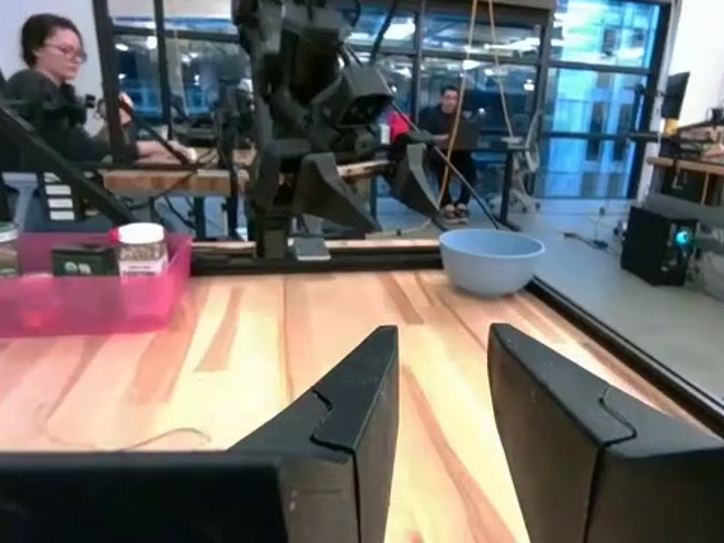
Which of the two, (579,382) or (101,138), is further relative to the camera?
(101,138)

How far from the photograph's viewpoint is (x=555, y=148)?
4.983 m

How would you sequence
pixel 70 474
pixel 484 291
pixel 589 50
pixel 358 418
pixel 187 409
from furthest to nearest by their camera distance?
pixel 589 50 > pixel 484 291 > pixel 187 409 > pixel 358 418 > pixel 70 474

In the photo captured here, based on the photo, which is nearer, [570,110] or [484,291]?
[484,291]

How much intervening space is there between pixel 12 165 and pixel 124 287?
298mm

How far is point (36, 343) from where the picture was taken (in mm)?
536

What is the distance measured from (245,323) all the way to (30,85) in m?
1.763

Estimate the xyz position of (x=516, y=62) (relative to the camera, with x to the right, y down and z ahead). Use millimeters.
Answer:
(1531, -2066, 4735)

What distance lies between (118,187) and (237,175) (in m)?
0.390

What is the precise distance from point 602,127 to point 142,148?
4.627m

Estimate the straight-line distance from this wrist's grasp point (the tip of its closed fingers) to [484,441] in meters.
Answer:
0.309

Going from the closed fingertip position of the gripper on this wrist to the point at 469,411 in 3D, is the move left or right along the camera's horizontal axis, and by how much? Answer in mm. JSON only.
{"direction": "right", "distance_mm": 74}

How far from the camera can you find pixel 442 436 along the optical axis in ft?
1.278

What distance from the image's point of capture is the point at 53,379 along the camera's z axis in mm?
468

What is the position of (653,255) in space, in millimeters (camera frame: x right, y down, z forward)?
(1993, -108, 3189)

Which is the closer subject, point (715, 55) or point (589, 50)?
point (715, 55)

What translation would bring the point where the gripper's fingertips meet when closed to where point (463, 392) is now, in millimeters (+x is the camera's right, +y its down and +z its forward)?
(75, 94, 342)

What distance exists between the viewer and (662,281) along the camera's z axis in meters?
3.173

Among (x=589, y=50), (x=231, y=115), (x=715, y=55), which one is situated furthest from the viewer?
(x=589, y=50)

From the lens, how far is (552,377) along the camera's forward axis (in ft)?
0.258

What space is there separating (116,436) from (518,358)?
0.384 m

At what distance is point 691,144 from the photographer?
3.326 m

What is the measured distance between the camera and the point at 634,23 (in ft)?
15.164

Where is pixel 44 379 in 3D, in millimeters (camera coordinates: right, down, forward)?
(-285, 97, 468)

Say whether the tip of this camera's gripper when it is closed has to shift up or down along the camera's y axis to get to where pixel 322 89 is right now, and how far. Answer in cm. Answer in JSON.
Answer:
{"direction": "up", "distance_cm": 19.3}

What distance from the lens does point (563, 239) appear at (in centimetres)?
440.2

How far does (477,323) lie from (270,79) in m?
0.361
